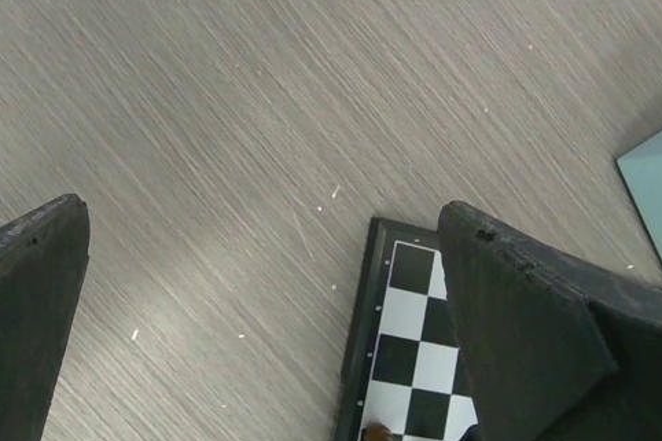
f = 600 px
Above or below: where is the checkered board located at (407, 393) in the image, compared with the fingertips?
below
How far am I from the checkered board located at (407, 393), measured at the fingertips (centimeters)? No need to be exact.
31 centimetres
